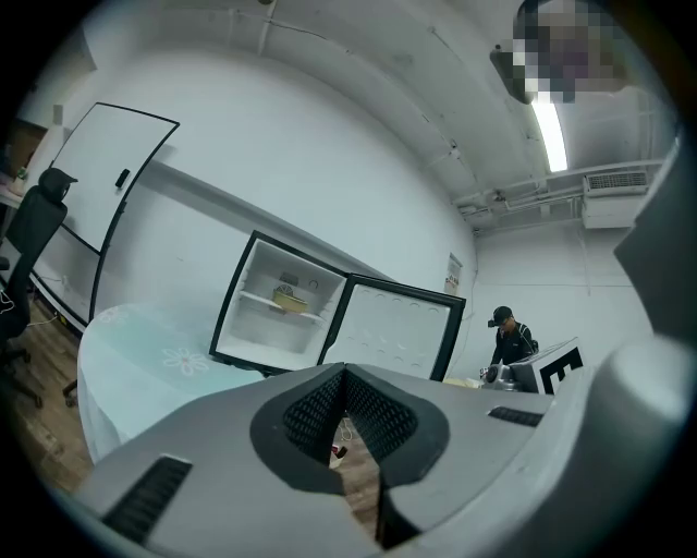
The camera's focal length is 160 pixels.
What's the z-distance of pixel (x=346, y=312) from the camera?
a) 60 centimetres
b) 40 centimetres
a
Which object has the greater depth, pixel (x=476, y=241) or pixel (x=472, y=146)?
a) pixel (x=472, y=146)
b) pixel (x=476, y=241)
b
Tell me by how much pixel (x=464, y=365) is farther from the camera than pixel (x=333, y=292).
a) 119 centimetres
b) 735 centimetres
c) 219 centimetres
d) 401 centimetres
a
